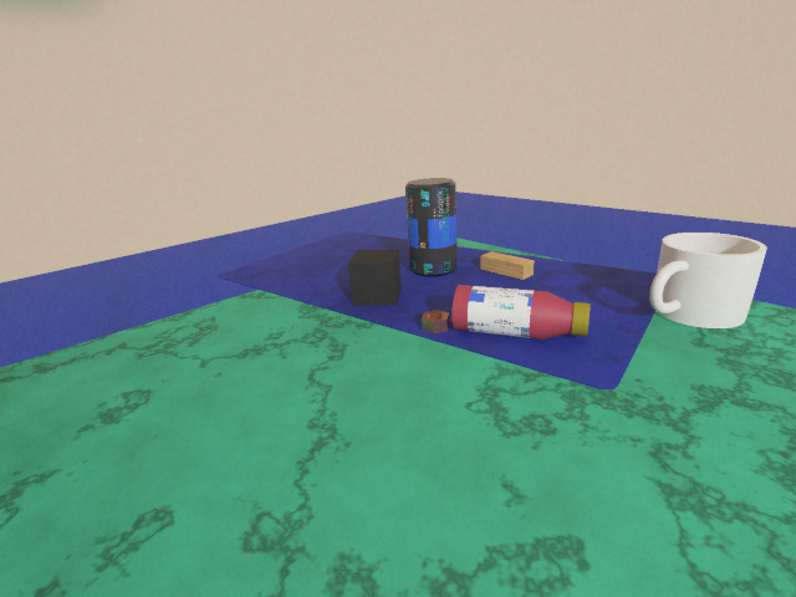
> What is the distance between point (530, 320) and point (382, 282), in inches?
7.0 inches
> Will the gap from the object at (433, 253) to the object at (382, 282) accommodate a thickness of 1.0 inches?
Yes
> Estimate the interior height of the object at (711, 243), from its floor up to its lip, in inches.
2.6 inches
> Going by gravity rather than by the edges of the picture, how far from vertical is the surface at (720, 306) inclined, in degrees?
1°
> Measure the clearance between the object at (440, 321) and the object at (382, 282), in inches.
2.4 inches
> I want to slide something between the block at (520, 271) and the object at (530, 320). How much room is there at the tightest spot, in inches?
4.9 inches
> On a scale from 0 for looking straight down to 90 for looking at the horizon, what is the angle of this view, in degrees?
67°
